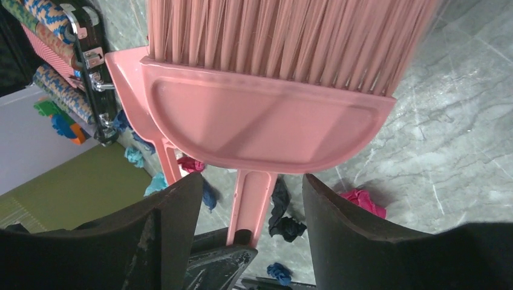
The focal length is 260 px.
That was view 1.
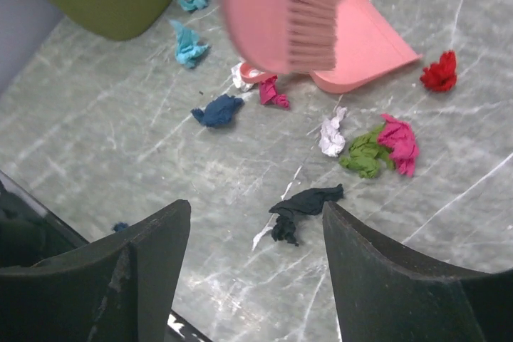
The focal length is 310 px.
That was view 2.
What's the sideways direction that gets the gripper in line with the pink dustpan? right
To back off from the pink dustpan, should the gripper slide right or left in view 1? right
